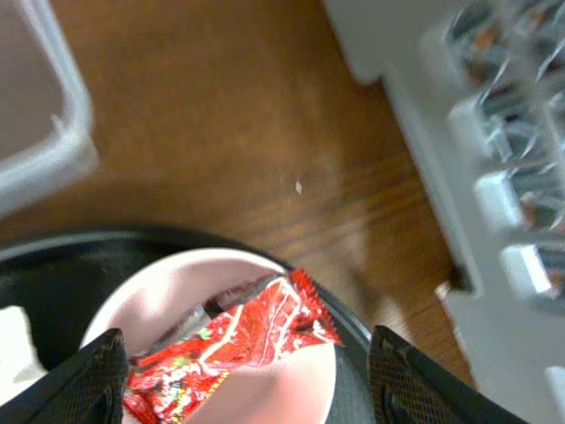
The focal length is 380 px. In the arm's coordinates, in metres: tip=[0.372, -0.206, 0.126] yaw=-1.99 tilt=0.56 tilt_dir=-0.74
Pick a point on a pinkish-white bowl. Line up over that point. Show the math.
Pinkish-white bowl: pixel (279, 392)
Where the gripper would land: (210, 295)
Gap right in the picture ≈ 0.040 m
Gap up in the picture ≈ -0.056 m
Picture right, in the arm's axes = (cos(yaw), sin(yaw)) = (cos(-1.99), sin(-1.99)) = (-0.407, -0.913)
Picture up, in the arm's axes = (-sin(yaw), cos(yaw)) = (0.913, -0.407)
Move = gap right × picture right + gap up × picture up = 0.040 × (-0.407, -0.913) + (-0.056) × (0.913, -0.407) = (-0.067, -0.014) m
Goal = tip + move = (0.372, -0.206) + (-0.067, -0.014) = (0.305, -0.220) m
Length of the move = √((-0.067)² + (-0.014)²) = 0.068 m
Already lined up (within 0.02 m)? 0.068 ≥ 0.02, so no
